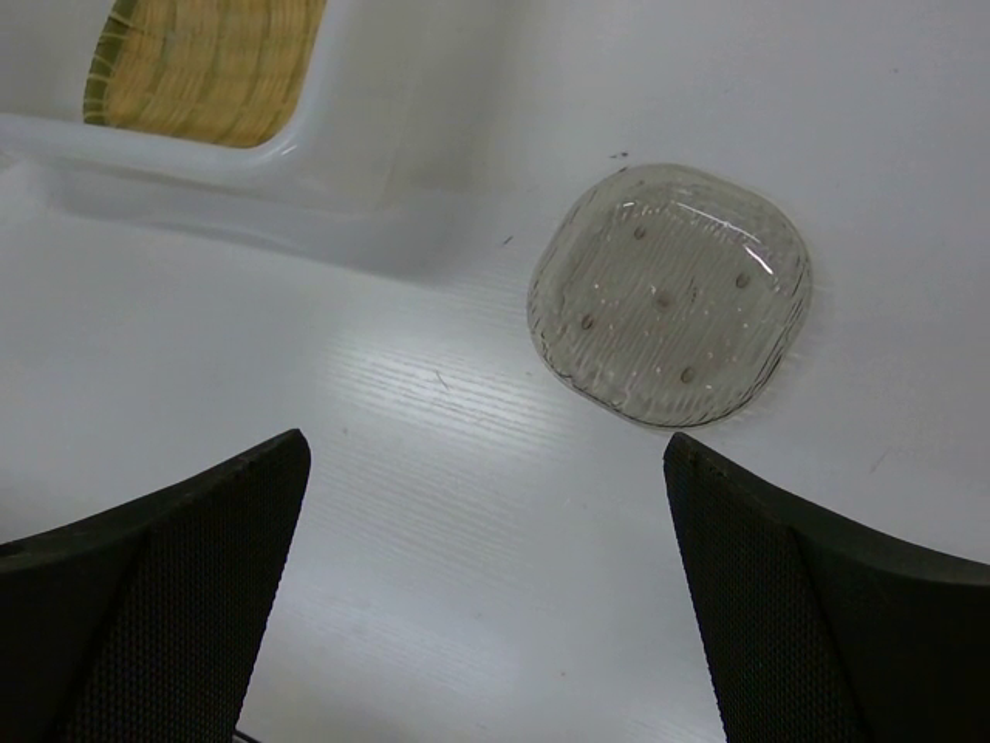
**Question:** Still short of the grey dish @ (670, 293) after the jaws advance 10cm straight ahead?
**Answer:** Yep.

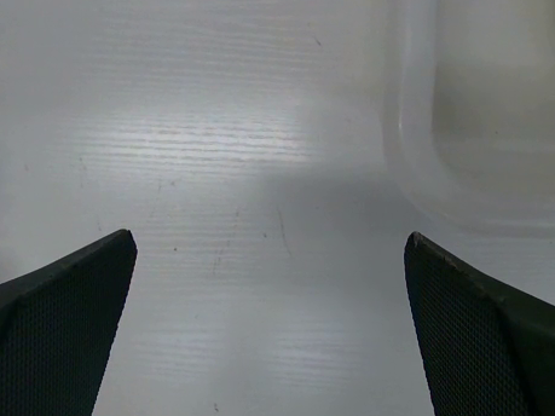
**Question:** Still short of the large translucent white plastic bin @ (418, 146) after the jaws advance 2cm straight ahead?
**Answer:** Yep.

